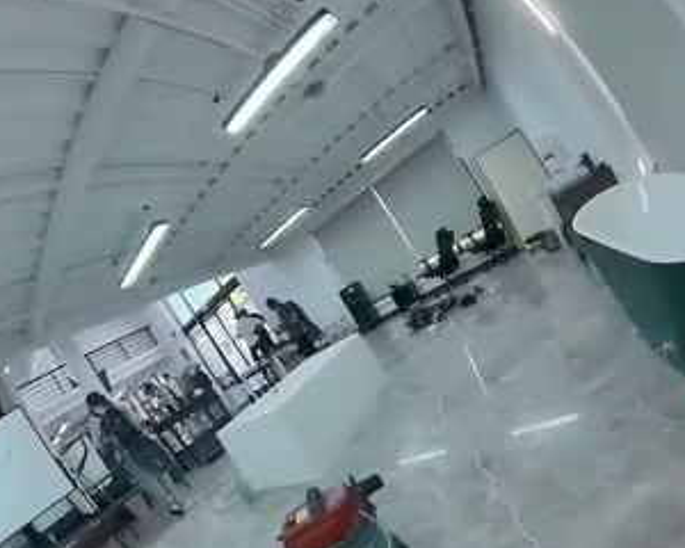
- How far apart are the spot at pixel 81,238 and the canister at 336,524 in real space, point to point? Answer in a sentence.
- Between the spot at pixel 81,238 and the canister at 336,524, the distance is 3694 millimeters.
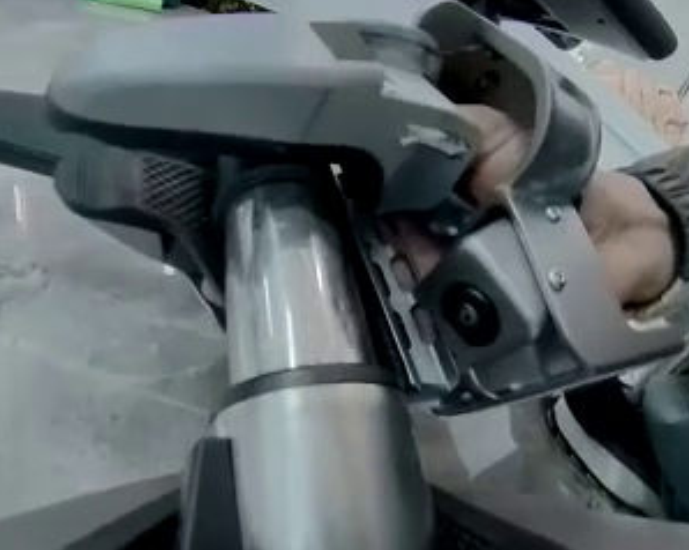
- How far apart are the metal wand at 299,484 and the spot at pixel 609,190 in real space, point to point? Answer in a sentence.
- Between the metal wand at 299,484 and the spot at pixel 609,190, the distance is 145 millimeters.
